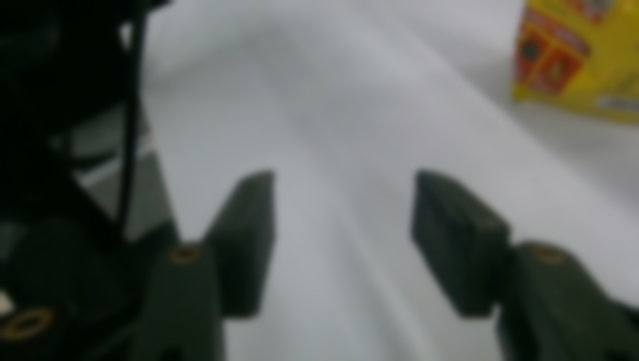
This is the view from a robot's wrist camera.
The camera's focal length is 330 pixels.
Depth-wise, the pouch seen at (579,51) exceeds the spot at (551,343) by 0.104 meters.
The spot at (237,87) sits 0.256 meters from the camera.
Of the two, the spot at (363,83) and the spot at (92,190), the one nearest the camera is the spot at (363,83).
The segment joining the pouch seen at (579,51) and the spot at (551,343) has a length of 0.162 meters.
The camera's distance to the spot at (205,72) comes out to 0.272 meters.
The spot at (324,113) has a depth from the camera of 0.224 meters.
